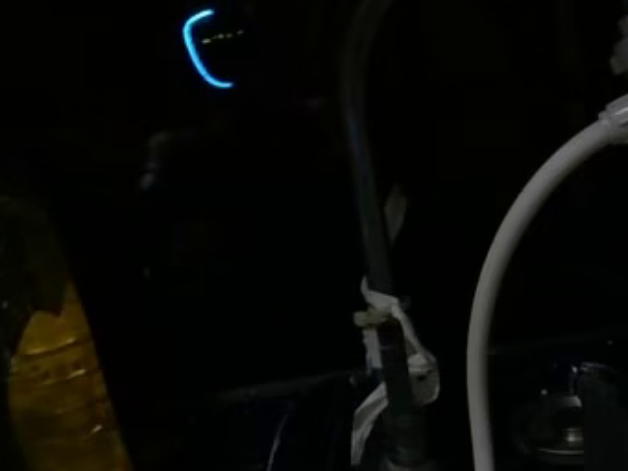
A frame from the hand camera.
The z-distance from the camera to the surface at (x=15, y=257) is 41.8 centimetres.
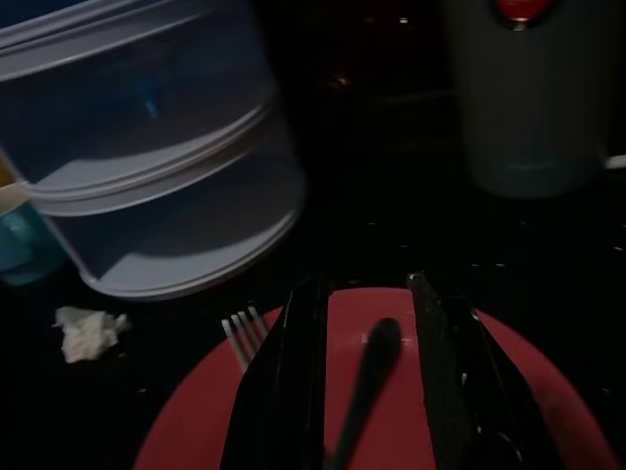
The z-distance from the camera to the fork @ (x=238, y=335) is 30.4 centimetres.
